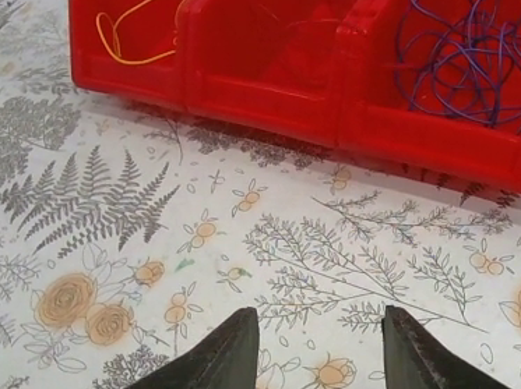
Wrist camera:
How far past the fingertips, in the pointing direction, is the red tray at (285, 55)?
Roughly 31.4 cm.

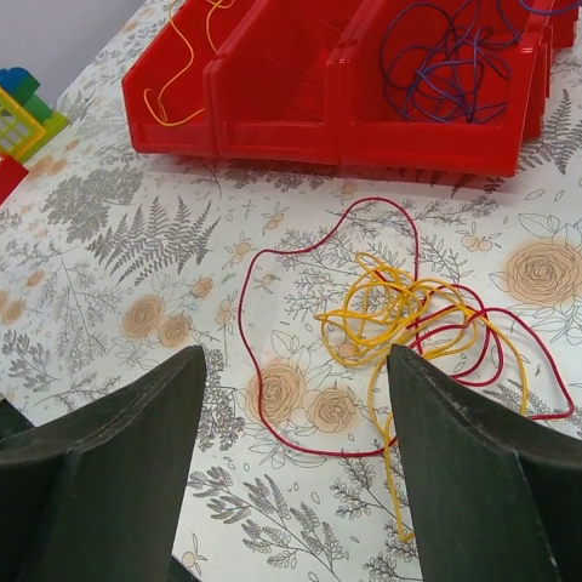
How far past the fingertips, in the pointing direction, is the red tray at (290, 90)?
Roughly 35.0 cm.

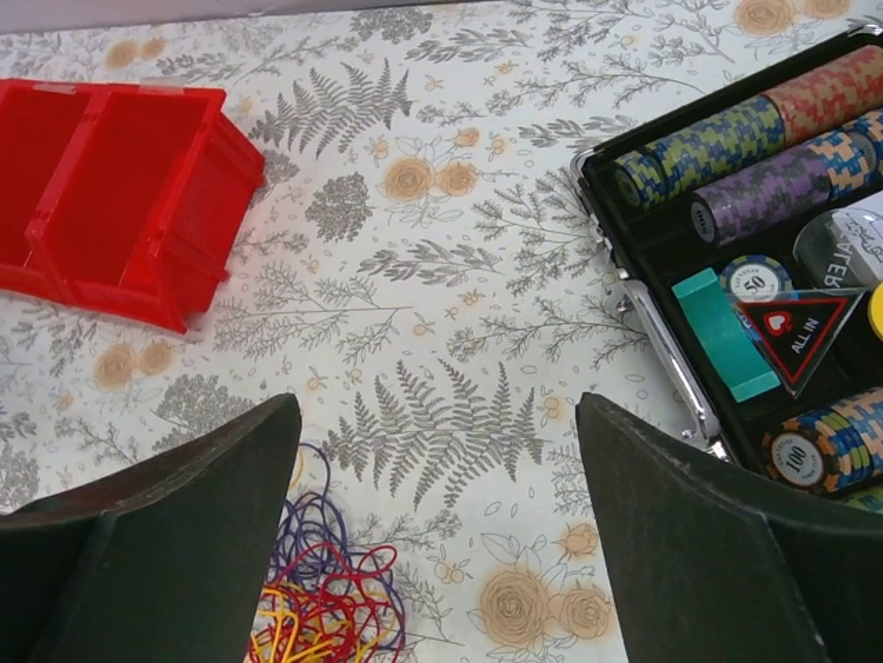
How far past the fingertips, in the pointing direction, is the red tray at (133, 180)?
Roughly 32.4 cm.

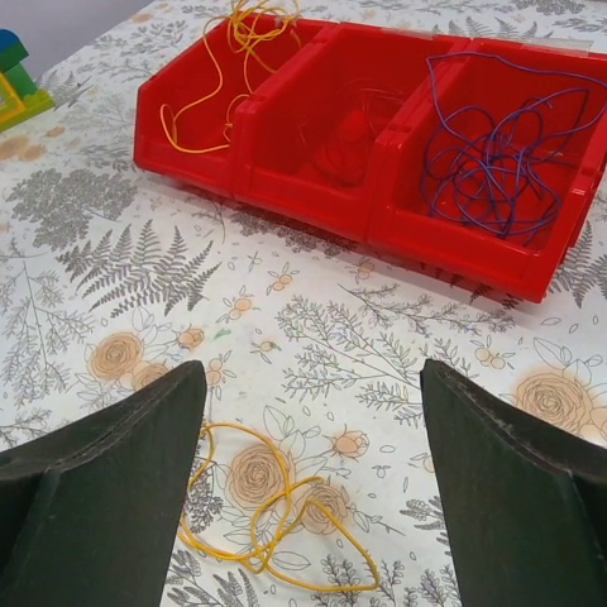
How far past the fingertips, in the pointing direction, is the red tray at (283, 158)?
Roughly 27.6 cm.

